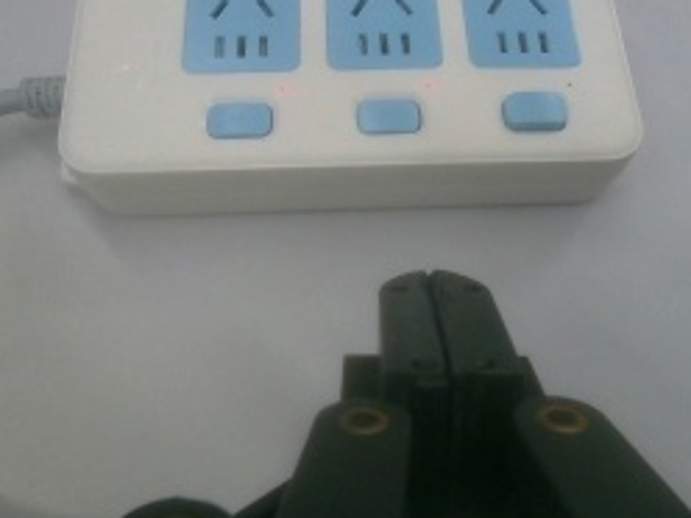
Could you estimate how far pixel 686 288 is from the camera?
0.606ft

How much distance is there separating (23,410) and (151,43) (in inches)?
4.39

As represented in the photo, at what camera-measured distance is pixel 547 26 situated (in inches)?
7.25

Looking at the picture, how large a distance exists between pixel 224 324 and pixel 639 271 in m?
0.130

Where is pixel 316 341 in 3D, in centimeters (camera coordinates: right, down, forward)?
(-0.8, 2.4, 17.9)

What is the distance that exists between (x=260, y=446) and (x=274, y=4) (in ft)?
0.430

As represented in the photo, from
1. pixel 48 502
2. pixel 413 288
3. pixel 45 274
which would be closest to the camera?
pixel 413 288

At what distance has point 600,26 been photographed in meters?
0.185

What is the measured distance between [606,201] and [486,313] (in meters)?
0.121

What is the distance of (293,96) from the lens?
0.575 ft

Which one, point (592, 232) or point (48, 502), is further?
point (592, 232)

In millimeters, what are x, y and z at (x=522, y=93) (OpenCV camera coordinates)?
(51, -48, 173)

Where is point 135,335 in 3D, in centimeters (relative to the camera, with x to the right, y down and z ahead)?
(-6.2, 2.3, 18.0)

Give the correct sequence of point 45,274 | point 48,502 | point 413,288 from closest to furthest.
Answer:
point 413,288 < point 48,502 < point 45,274

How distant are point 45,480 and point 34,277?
0.197ft

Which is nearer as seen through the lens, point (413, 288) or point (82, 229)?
point (413, 288)

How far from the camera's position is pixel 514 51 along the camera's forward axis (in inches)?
7.10

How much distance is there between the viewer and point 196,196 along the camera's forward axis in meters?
0.181

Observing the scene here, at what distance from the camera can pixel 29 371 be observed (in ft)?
0.579

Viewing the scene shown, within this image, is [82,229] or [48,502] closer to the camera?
[48,502]

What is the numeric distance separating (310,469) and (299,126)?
0.124 metres

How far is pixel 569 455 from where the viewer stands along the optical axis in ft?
0.210

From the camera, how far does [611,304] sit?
0.600 feet
